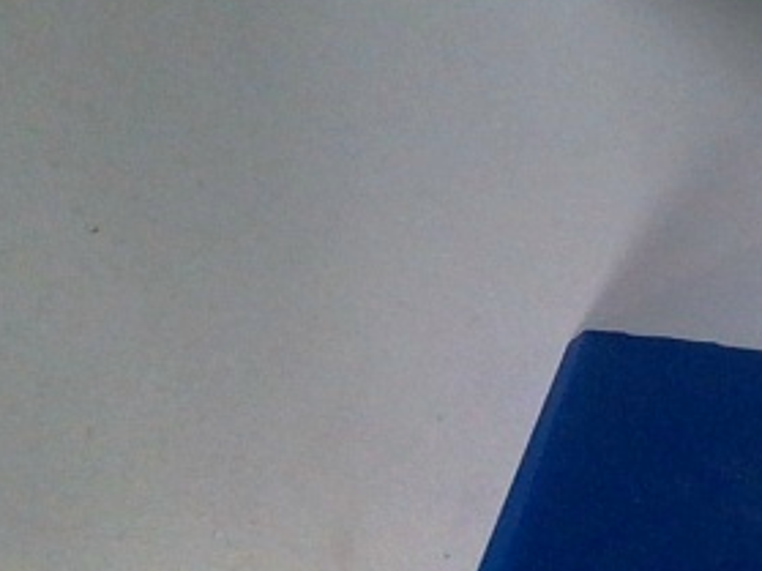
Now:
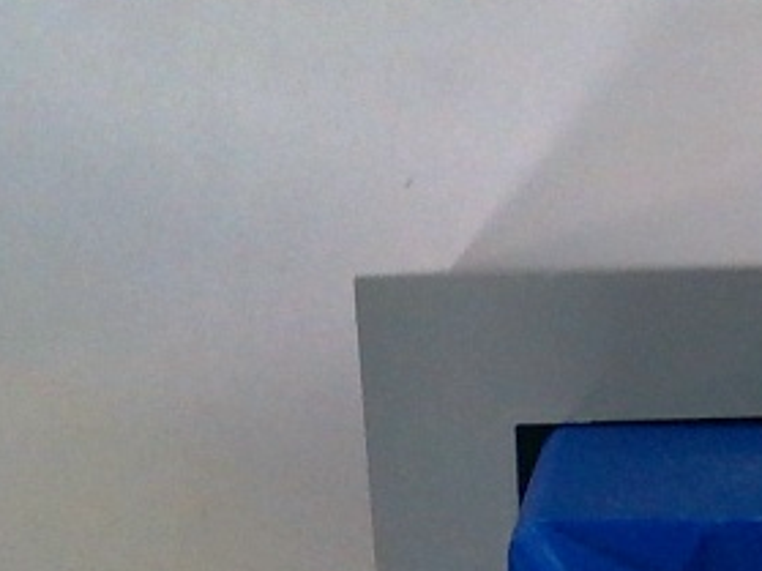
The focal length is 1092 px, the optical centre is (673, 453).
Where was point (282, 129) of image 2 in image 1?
out of view
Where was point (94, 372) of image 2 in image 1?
out of view
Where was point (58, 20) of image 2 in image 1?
out of view
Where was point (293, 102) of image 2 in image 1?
out of view
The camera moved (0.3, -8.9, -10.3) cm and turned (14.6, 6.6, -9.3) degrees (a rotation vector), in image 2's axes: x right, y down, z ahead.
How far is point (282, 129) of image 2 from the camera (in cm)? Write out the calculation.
Same point in image 1: out of view, so can't triangulate
Depth ≈ 21.3 cm
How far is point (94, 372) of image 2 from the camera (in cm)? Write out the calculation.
Same point in image 1: out of view, so can't triangulate
Depth ≈ 21.8 cm
